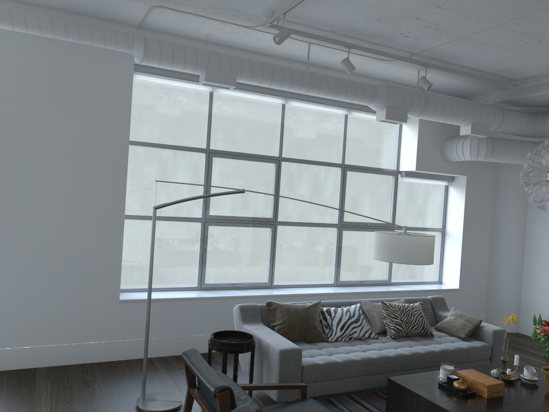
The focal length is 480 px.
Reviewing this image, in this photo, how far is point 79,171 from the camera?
173 inches

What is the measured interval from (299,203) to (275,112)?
4.63 meters

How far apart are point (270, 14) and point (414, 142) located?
299cm

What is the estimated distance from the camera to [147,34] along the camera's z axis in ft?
15.2

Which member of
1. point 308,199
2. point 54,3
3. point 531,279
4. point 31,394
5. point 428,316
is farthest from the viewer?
point 308,199

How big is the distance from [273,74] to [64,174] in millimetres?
2131

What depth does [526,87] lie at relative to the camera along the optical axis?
224 inches

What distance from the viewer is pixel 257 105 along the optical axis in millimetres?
23024

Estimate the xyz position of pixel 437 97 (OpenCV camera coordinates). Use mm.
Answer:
(1831, -1222, 5350)

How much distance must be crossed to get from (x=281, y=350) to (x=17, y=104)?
3.08 m

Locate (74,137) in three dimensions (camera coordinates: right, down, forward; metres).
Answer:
(-1.84, -0.63, 4.37)

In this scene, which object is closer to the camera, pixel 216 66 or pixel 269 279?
pixel 216 66

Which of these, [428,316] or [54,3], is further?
[428,316]

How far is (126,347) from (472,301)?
15.6ft

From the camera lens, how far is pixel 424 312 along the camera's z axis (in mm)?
4835

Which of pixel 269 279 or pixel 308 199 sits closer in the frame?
pixel 269 279

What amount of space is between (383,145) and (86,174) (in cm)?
2450

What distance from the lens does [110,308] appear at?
4.57 m

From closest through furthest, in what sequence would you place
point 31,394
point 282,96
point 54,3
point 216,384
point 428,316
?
point 216,384 → point 31,394 → point 54,3 → point 428,316 → point 282,96

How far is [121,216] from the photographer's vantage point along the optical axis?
4585 millimetres

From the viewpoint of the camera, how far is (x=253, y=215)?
22.4m

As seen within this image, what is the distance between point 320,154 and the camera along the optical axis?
25248 mm

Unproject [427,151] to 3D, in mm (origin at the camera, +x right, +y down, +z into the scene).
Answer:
(2023, -726, 6284)
